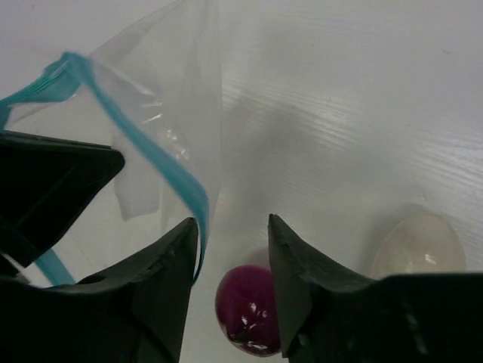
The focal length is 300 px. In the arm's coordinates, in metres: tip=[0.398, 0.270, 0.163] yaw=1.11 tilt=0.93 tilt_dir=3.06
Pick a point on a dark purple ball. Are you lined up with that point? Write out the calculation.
Dark purple ball: pixel (245, 295)
Where the gripper would land if it went straight down: (300, 200)
Offset right in the picture ≈ -0.034 m
Offset up in the picture ≈ -0.075 m
Picture right, in the arm's axes = (cos(yaw), sin(yaw)) = (cos(1.11), sin(1.11)) = (0.445, 0.896)
Picture up, in the arm's axes = (-sin(yaw), cos(yaw)) = (-0.896, 0.445)
Move = offset right × picture right + offset up × picture up = -0.034 × (0.445, 0.896) + (-0.075) × (-0.896, 0.445) = (0.052, -0.064) m
Target = tip + move = (0.398, 0.270) + (0.052, -0.064) = (0.450, 0.206) m
Length of the move = √(0.052² + (-0.064)²) = 0.082 m
Lined up (within 0.02 m)? 0.082 ≥ 0.02, so no
